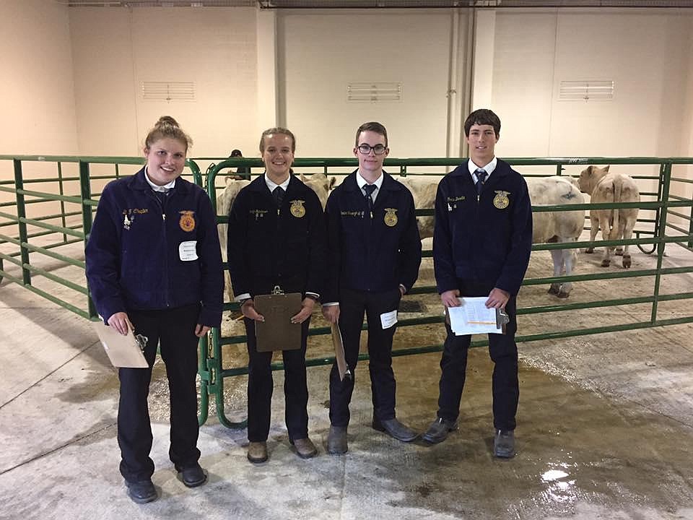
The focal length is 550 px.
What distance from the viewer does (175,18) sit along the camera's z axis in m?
11.6

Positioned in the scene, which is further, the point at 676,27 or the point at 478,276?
the point at 676,27

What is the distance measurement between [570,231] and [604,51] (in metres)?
7.26

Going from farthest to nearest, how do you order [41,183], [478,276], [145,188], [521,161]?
1. [41,183]
2. [521,161]
3. [478,276]
4. [145,188]

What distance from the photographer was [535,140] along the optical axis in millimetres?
11914

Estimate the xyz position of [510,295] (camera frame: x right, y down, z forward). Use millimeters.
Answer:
(820, 178, 2770)

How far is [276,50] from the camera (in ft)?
38.1

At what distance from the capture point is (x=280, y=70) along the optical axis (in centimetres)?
1173

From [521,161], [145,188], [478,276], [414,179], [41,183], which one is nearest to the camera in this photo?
[145,188]

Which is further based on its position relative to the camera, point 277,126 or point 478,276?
point 277,126

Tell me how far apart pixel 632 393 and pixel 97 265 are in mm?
3401

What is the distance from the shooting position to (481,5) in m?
11.2

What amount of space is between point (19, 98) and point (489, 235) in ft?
34.2

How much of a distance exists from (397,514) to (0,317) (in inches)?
184

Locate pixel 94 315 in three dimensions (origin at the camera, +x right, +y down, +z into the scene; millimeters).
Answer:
(-1996, 443, 4387)

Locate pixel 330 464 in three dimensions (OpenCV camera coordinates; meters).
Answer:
(-0.08, 1.05, 2.83)

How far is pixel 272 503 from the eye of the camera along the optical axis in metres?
2.51

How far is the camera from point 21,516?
2414 mm

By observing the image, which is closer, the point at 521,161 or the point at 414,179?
the point at 521,161

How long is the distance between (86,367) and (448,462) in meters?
2.81

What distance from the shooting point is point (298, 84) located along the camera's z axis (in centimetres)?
1175

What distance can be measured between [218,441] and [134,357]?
3.22 feet

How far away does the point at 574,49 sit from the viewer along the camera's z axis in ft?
37.9
